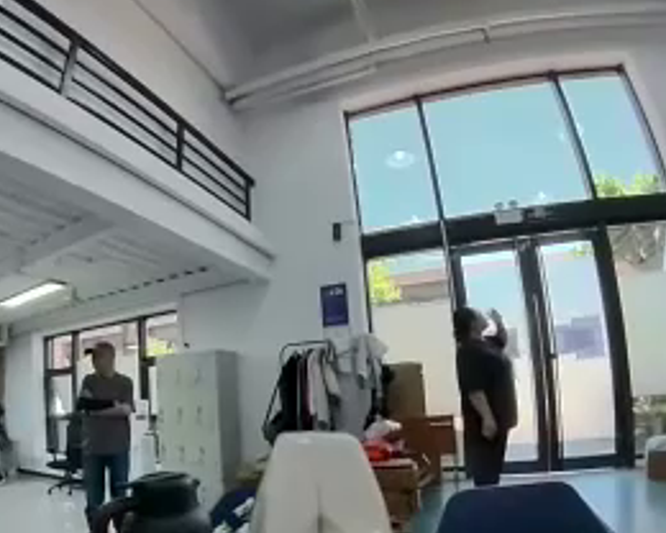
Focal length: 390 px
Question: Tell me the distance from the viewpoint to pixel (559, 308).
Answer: 385.9 cm

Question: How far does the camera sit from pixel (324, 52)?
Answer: 501.2 cm

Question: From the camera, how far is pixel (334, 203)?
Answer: 459.6 cm

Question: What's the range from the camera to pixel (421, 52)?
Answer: 457.2 cm

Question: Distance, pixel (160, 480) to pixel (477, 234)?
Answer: 428.1 cm

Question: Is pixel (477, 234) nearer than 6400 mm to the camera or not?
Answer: Yes

